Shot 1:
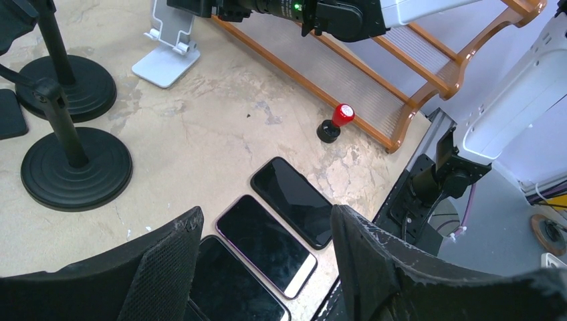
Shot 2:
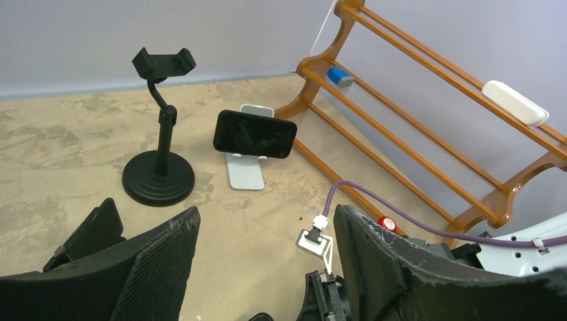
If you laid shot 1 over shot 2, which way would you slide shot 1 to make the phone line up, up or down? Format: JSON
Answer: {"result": "up"}
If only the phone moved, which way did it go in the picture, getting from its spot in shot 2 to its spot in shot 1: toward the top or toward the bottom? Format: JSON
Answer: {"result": "toward the bottom"}
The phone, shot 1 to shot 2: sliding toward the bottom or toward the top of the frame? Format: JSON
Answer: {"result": "toward the top"}
